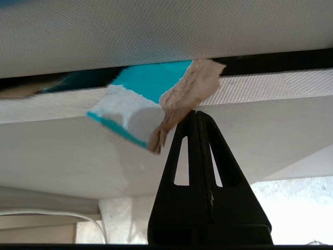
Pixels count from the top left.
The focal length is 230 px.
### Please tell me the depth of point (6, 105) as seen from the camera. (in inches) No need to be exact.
about 4 in

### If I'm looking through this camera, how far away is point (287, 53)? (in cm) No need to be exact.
about 10 cm

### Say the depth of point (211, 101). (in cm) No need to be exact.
about 11 cm

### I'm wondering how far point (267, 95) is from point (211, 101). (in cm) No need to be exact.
about 3 cm

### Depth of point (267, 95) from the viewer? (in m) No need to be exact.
about 0.11 m

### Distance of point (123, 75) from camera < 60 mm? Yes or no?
no

